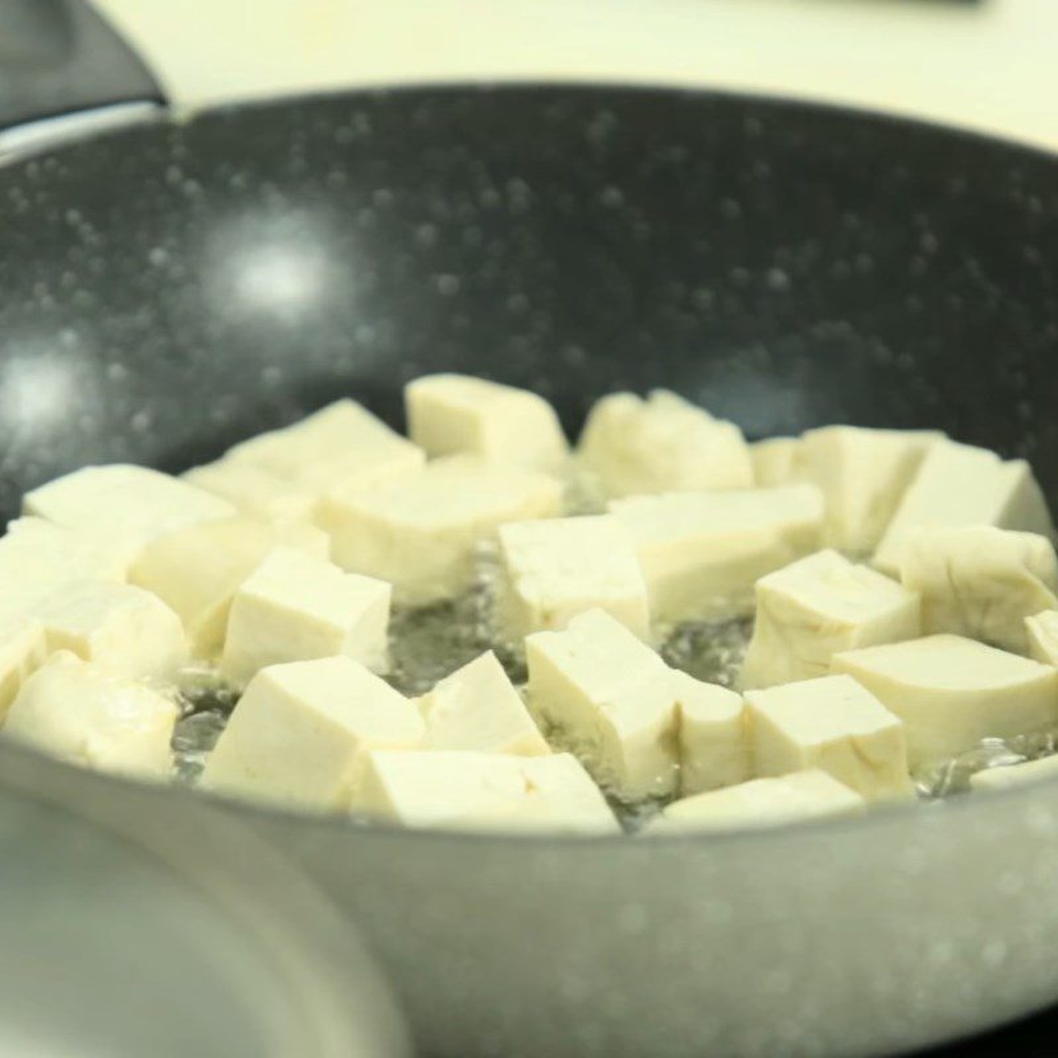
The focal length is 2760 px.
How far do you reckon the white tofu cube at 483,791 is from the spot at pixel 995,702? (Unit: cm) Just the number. 9.1
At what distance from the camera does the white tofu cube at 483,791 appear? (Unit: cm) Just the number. 38.2
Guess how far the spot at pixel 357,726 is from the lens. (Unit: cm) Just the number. 40.2
